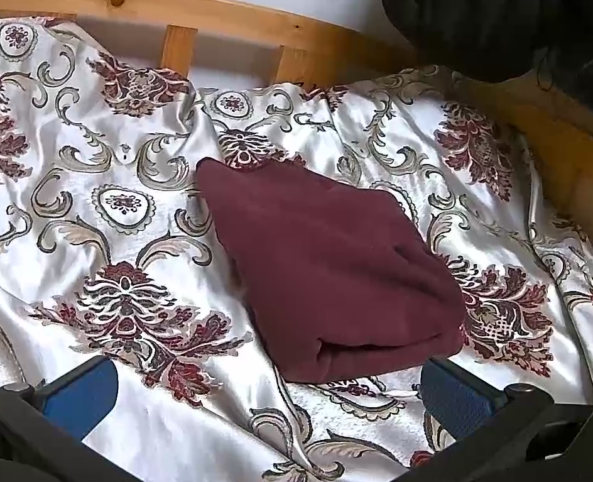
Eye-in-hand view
(1) Where in the image do you see the small maroon garment, and how far from the camera (in centimetres)?
Solution: 327,266, 40 cm
(2) Find a wooden bed rail. Give the pixel, then the depth in centimetres.
Solution: 139,2, 59 cm
